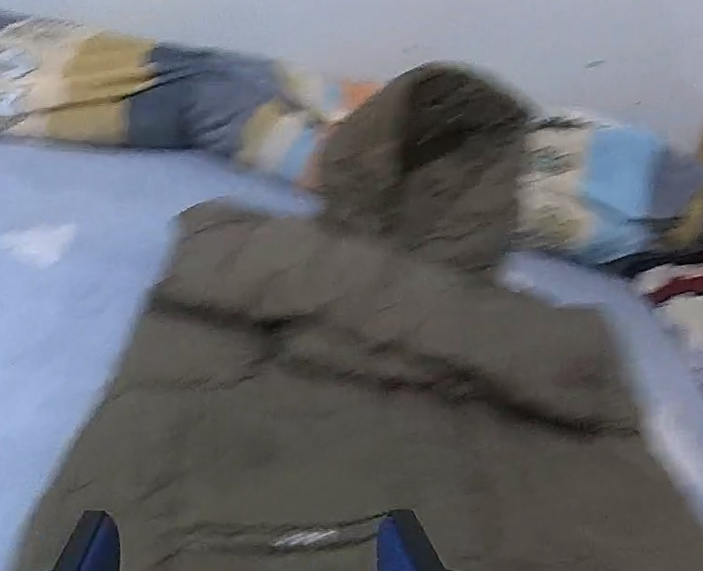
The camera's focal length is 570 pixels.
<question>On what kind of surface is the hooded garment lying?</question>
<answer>The hooded garment is lying on a light blue surface.</answer>
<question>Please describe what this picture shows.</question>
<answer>The slightly blurred picture shows an olive-brown hooded garment spread on a light blue surface, with bundled multicoloured fabric behind it along a pale wall and two gripper fingertips at the bottom edge.</answer>
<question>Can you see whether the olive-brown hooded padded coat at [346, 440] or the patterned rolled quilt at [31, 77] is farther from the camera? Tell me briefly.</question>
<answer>the patterned rolled quilt</answer>
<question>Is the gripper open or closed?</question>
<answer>The gripper is open, as its two fingertips are apart.</answer>
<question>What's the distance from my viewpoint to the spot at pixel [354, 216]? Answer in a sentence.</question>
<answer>The spot at pixel [354, 216] sits about 64.4 cm away.</answer>
